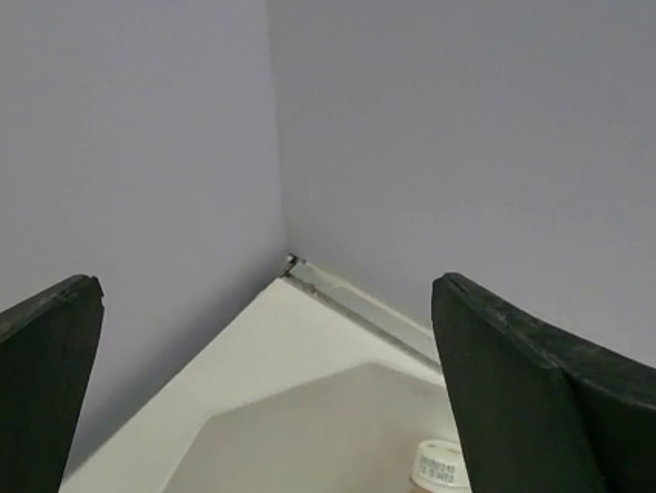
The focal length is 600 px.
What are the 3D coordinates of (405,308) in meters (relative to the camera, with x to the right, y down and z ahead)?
(0.083, 0.067, 0.665)

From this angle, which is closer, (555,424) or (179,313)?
(555,424)

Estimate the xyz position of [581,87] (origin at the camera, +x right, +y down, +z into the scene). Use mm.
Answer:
(162, -103, 392)

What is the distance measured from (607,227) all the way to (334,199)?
264mm

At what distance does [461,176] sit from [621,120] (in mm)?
136

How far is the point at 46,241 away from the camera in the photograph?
1.461 feet

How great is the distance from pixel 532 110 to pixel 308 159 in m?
0.246

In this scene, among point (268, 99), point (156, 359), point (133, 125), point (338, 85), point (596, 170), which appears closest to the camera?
point (596, 170)

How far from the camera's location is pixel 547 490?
88mm

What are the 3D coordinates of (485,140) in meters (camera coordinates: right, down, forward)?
(0.119, -0.080, 0.462)

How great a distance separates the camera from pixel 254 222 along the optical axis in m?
0.667

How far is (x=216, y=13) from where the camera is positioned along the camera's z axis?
1.567 feet

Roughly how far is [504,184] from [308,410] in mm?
264

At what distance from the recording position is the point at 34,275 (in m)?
0.451

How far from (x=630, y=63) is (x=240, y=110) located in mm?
328

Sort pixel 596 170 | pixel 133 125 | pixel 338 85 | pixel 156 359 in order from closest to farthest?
pixel 596 170, pixel 133 125, pixel 338 85, pixel 156 359

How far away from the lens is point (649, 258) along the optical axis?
44.0cm

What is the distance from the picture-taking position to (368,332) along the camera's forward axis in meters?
0.674

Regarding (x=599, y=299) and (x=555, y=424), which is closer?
(x=555, y=424)

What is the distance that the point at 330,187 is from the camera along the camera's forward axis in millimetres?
614

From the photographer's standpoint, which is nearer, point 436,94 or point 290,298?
point 436,94

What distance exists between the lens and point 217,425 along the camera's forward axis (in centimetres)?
28.0

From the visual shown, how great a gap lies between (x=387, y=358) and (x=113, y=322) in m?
0.283
